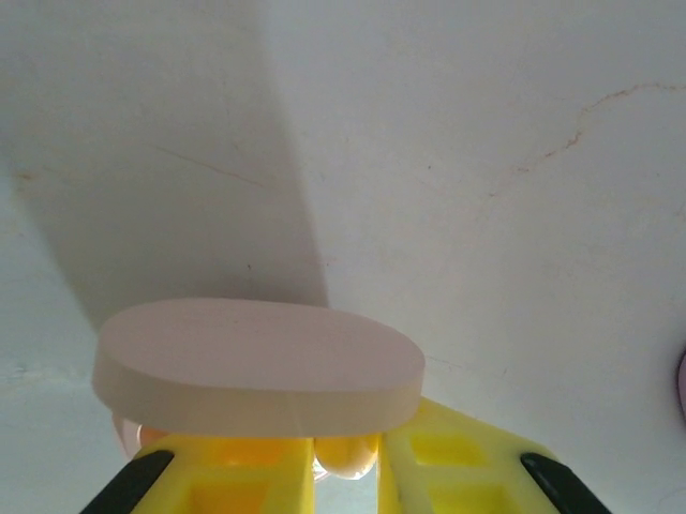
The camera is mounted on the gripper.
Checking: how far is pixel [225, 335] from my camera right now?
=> Around 81 millimetres.
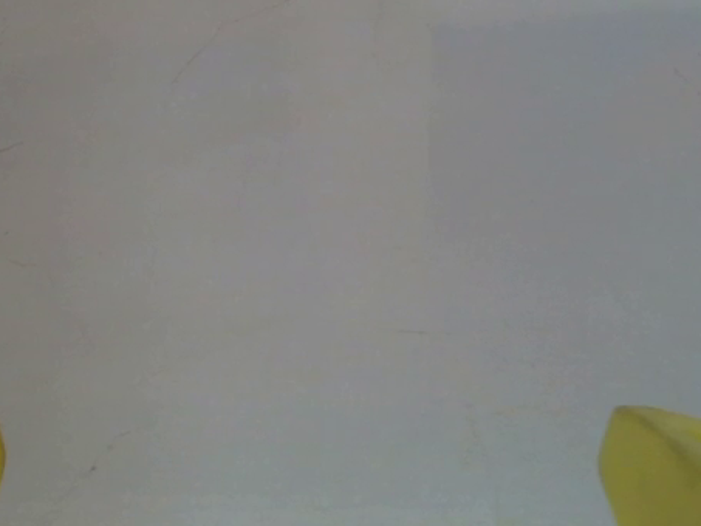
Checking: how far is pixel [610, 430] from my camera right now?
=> Around 99 millimetres.
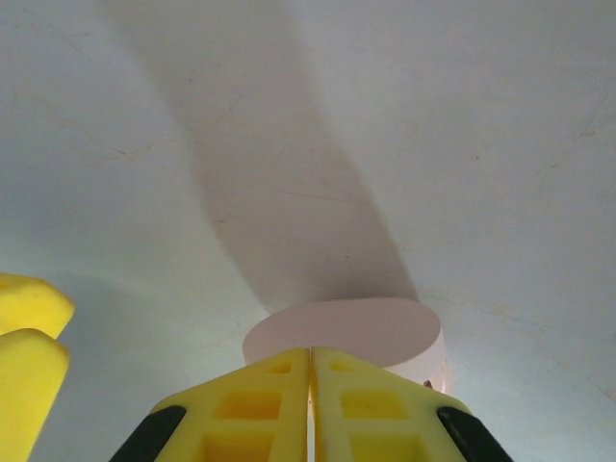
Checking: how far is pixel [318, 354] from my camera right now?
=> Around 85 millimetres.
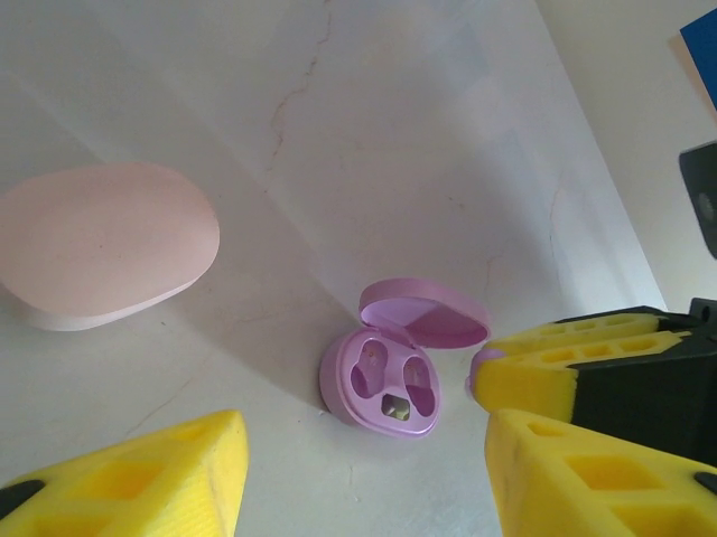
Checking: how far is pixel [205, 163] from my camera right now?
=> Around 172 millimetres.
